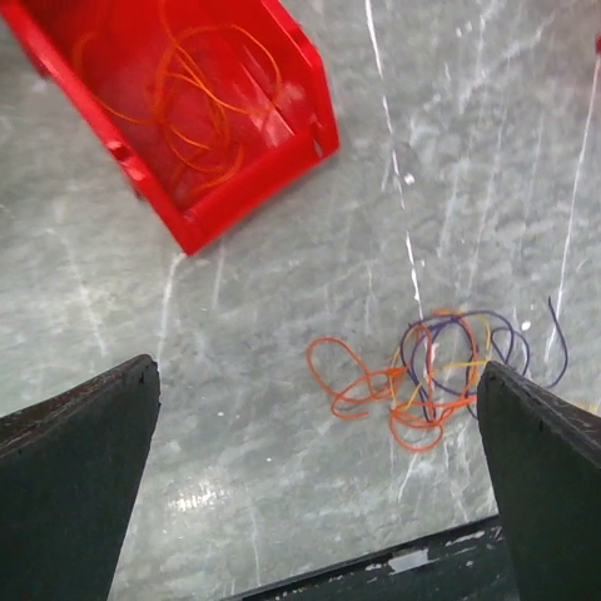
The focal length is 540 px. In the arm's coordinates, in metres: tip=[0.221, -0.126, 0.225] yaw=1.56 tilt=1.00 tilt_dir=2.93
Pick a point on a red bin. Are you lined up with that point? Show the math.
Red bin: pixel (192, 78)
Going straight down, the gripper lands at: (234, 354)
Offset right in the picture ≈ -0.034 m
Offset up in the picture ≈ 0.177 m
Picture right, in the arm's axes = (cos(yaw), sin(yaw)) = (cos(1.56), sin(1.56)) = (0.011, 1.000)
Picture up, in the arm's axes = (-sin(yaw), cos(yaw)) = (-1.000, 0.011)
Move = offset right × picture right + offset up × picture up = -0.034 × (0.011, 1.000) + 0.177 × (-1.000, 0.011) = (-0.177, -0.032) m
Goal = tip + move = (0.221, -0.126) + (-0.177, -0.032) = (0.044, -0.158) m
Length of the move = √((-0.177)² + (-0.032)²) = 0.180 m
Lined up (within 0.02 m)? 0.180 ≥ 0.02, so no
